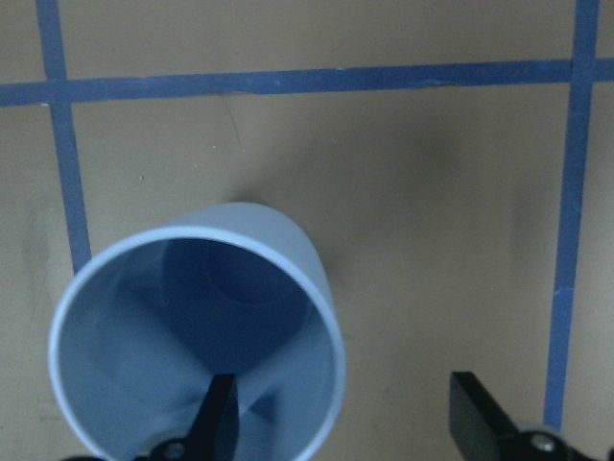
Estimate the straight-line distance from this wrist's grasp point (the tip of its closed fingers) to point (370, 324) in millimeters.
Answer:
68

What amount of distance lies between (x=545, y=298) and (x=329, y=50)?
15.7cm

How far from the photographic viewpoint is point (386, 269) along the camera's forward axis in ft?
0.72

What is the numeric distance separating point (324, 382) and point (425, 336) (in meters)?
0.10

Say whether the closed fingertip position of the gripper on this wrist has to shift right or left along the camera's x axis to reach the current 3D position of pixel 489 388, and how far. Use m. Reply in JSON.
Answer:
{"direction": "right", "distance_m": 0.044}

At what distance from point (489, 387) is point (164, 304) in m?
0.12

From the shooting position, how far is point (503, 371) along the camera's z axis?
22.8 cm

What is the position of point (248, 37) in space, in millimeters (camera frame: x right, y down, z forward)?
(-27, -85, 197)

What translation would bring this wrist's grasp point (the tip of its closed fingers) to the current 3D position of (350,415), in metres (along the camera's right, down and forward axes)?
(0.010, 0.040, 0.076)

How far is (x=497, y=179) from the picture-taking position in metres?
0.21

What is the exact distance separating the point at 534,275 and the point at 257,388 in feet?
0.47

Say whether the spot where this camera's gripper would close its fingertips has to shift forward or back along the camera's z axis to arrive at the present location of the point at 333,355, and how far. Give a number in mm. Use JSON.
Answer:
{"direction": "back", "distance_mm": 24}

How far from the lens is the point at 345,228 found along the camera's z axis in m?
0.21

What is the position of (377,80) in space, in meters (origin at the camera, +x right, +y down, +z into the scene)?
(0.031, -0.067, 0.199)

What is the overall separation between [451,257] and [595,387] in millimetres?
105

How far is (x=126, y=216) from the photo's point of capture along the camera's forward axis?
0.710 ft

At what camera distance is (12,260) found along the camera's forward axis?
8.79 inches

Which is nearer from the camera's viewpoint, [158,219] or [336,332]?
[336,332]

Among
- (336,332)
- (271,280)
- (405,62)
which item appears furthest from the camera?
(271,280)

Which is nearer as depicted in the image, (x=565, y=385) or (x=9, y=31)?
(x=9, y=31)

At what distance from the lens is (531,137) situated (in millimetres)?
203

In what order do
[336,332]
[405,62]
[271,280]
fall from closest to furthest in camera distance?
[336,332]
[405,62]
[271,280]

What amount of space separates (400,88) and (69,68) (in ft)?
0.49

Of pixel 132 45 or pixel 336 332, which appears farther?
pixel 132 45

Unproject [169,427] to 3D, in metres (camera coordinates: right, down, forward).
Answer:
(-0.045, 0.063, 0.143)

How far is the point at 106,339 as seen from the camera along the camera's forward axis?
0.14 meters

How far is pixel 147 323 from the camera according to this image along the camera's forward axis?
0.538 ft
